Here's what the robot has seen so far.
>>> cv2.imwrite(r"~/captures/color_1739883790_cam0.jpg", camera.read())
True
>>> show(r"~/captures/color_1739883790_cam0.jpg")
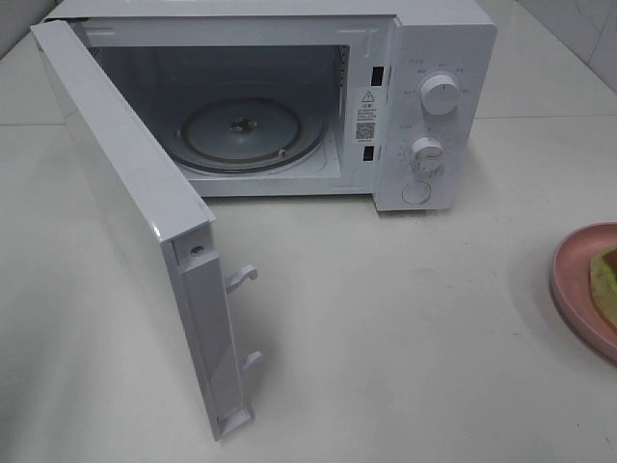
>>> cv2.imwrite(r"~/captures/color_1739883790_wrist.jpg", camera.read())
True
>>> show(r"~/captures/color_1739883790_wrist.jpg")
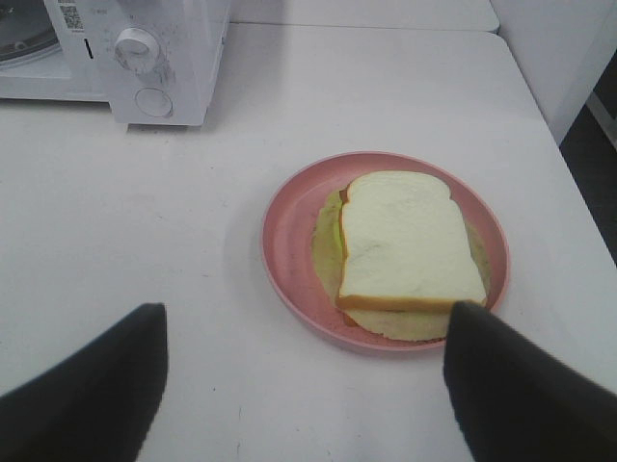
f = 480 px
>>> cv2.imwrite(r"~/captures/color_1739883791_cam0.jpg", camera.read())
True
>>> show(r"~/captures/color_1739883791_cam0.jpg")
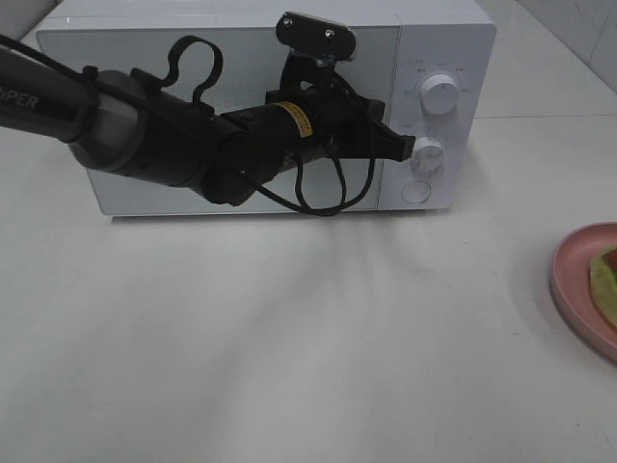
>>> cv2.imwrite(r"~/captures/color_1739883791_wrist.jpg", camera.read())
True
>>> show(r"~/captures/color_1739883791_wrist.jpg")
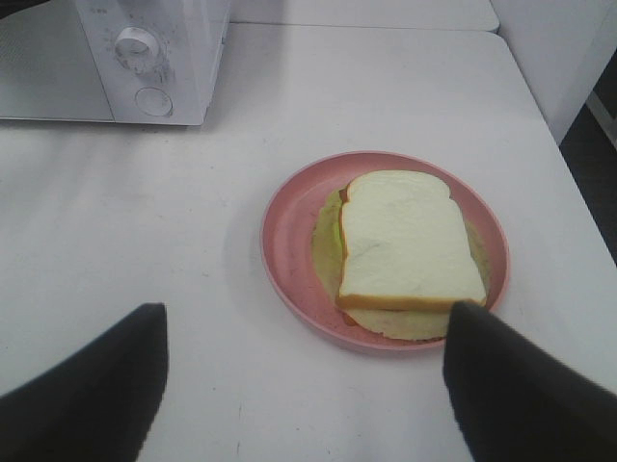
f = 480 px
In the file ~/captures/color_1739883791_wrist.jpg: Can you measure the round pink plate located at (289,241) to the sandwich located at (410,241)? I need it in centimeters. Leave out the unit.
10.9
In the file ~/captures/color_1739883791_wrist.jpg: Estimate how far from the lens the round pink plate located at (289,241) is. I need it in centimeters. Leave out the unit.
42.8
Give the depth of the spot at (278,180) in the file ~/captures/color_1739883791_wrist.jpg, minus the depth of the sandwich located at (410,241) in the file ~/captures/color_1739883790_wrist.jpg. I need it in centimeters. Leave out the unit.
10.9
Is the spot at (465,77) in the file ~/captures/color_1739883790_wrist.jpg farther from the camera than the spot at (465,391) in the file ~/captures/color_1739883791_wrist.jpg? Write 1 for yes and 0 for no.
1
